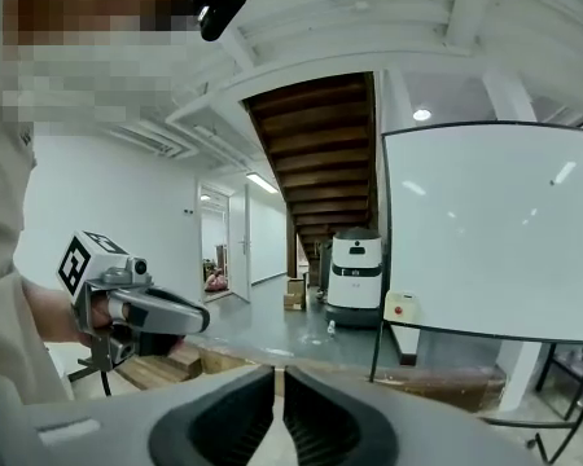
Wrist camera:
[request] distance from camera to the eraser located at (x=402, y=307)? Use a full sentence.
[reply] In this image, the depth of the eraser located at (x=402, y=307) is roughly 0.69 m.
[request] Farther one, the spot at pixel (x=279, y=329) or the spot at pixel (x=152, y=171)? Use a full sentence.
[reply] Of the spot at pixel (x=279, y=329) and the spot at pixel (x=152, y=171), the one sitting further away is the spot at pixel (x=152, y=171).
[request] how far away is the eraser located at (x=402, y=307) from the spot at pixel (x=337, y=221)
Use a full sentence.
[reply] As the crow flies, the spot at pixel (x=337, y=221) to the eraser located at (x=402, y=307) is 2.58 m.
